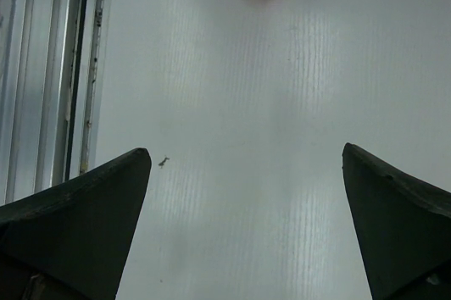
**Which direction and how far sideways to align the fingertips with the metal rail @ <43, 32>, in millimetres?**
214 mm to the left

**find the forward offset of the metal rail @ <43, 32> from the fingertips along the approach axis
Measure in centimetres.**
Approximately 20.3 cm

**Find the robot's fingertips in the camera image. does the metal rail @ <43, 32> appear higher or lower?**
Higher

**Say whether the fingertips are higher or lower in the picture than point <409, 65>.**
Lower

